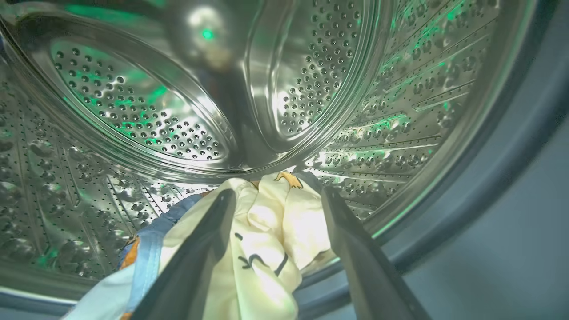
In this image, the depth of the surface at (382, 115) is roughly 29 centimetres.
Comparing the surface at (328, 90) with the surface at (399, 98), the nearer to the camera is the surface at (399, 98).
The z-distance from the camera to the surface at (46, 124) is 27 centimetres.
